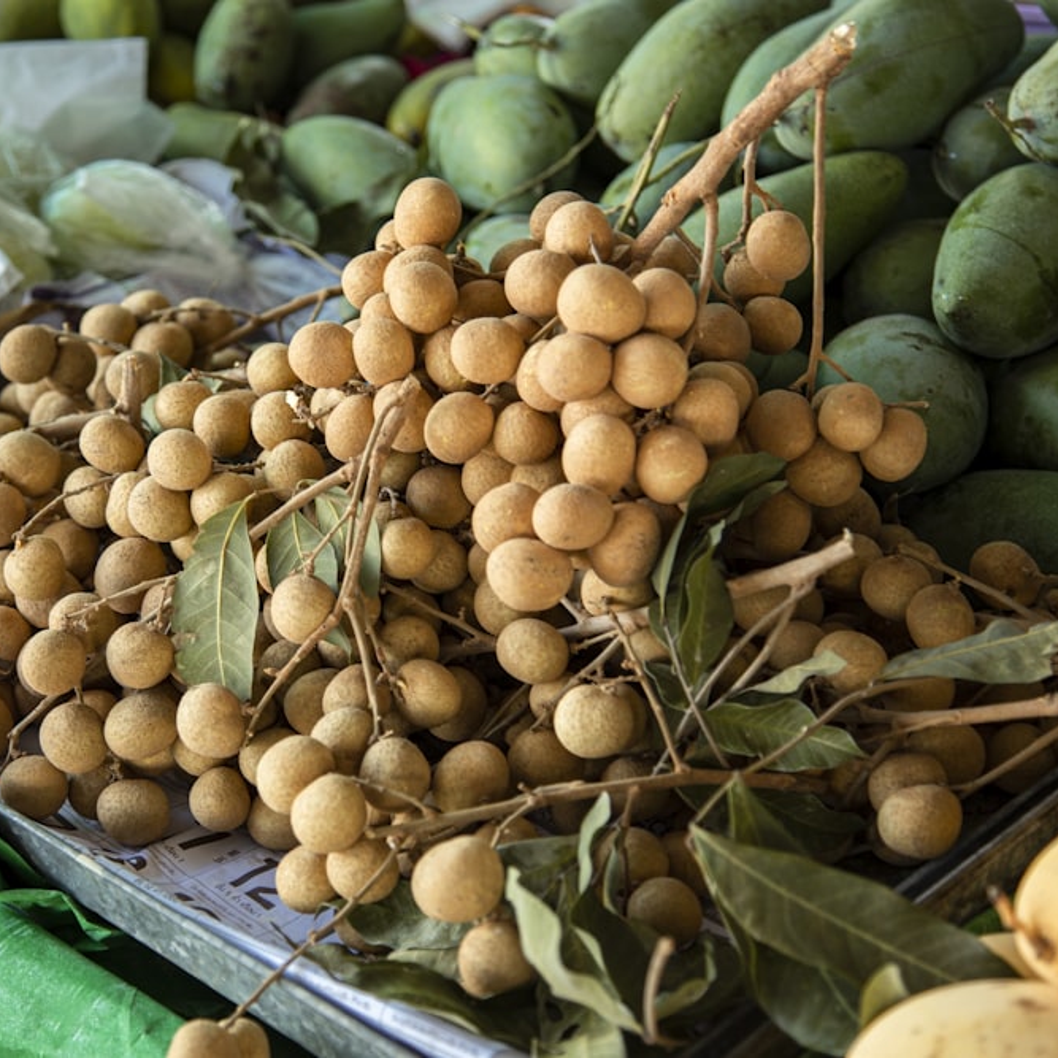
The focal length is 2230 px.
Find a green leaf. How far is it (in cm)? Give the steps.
Position in the image: (838, 919)
Edge pixels: (698, 858), (1009, 976)
Size in the image = √((1009 - 698)² + (976 - 858)²) = 333 px
Actual size ≈ 8.5 cm
Distance = focal length × actual size / size in the image = 2230 × 8.5 / 333 = 56.9 cm
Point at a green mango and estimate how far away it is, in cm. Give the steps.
Position in the image: (844, 210)
Edge pixels: (692, 240), (906, 186)
Size in the image = √((906 - 692)² + (240 - 186)²) = 221 px
Actual size ≈ 8.9 cm
Distance = focal length × actual size / size in the image = 2230 × 8.9 / 221 = 89.8 cm
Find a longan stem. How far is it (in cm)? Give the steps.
Position in the image: (746, 134)
Edge pixels: (632, 251), (854, 26)
Size in the image = √((854 - 632)² + (251 - 26)²) = 316 px
Actual size ≈ 9.1 cm
Distance = focal length × actual size / size in the image = 2230 × 9.1 / 316 = 64.2 cm
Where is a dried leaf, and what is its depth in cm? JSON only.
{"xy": [1036, 643], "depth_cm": 63.3}
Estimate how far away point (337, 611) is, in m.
0.677
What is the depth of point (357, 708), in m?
0.683
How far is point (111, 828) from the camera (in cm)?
71.4
